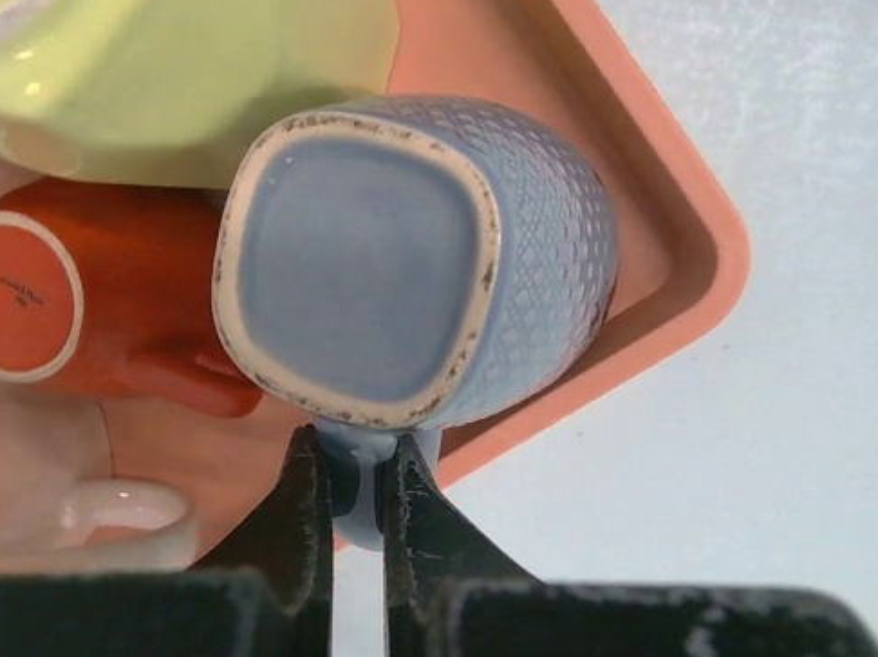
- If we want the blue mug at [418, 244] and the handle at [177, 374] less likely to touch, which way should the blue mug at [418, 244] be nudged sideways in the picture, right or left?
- right
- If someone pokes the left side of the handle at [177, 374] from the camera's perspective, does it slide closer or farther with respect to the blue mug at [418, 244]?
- closer
